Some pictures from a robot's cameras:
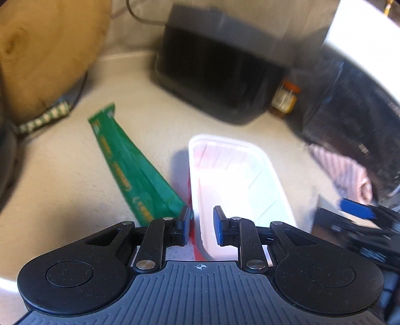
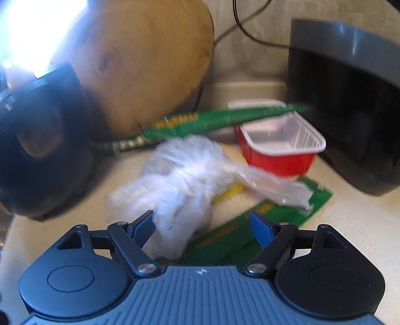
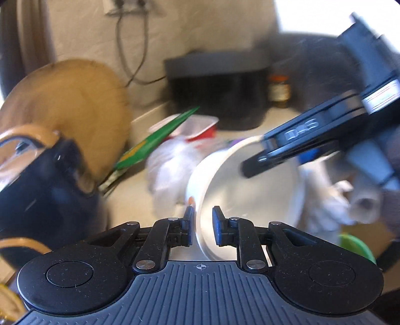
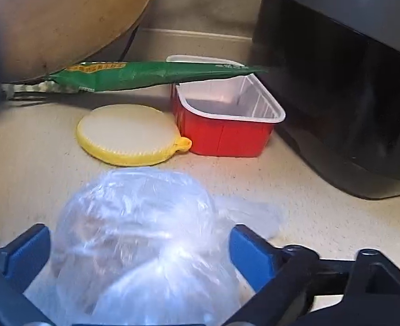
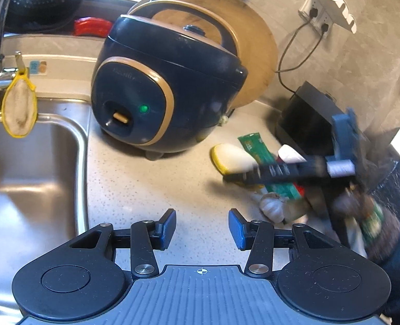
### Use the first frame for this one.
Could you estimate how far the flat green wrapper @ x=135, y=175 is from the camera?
20.7 cm.

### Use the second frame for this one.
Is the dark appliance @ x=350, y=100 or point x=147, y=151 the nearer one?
The dark appliance @ x=350, y=100.

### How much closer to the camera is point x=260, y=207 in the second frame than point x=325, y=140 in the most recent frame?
27.2 cm.

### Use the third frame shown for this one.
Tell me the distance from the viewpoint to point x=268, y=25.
63.5 cm.

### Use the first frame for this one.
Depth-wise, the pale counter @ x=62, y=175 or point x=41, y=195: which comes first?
Point x=41, y=195.

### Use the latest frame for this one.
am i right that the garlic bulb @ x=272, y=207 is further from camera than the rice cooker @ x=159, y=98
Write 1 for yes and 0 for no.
1

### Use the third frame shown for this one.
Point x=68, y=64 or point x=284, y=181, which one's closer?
Point x=284, y=181.

